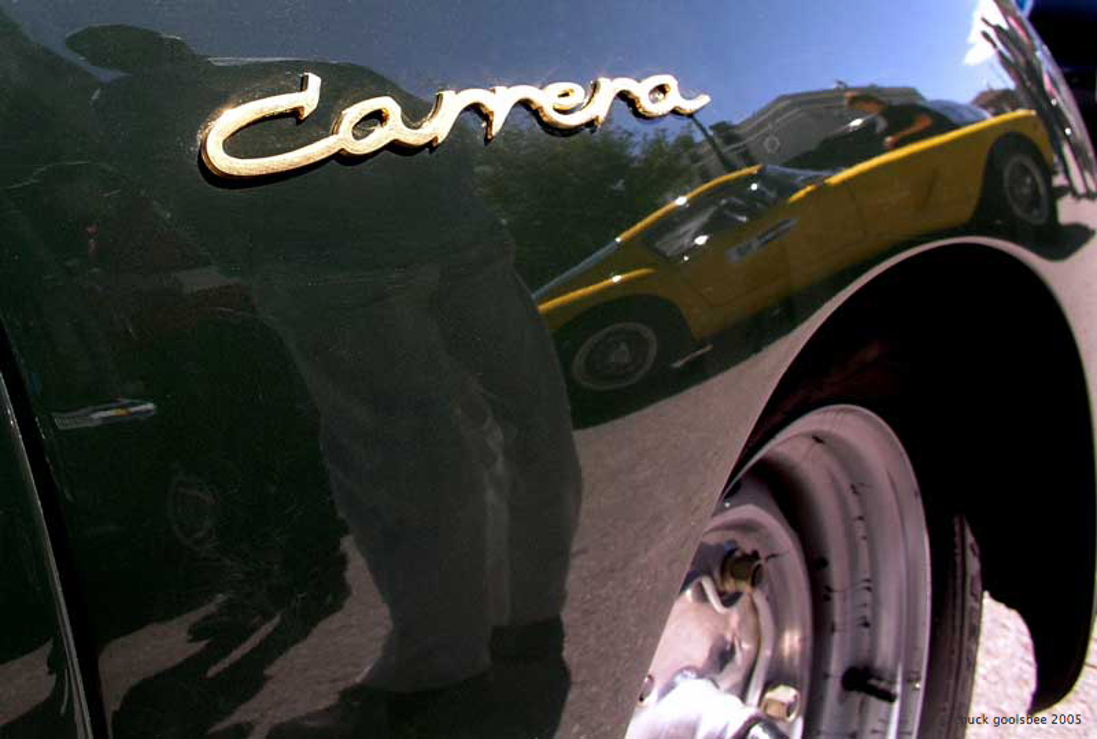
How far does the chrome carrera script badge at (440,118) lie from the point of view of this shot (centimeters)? 48cm.
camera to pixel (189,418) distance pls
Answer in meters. 0.45m.
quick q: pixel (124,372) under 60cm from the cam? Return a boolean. True
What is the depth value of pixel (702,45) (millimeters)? 556mm.
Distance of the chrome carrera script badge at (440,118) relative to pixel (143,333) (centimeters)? 11cm.
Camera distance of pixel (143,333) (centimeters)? 44cm.
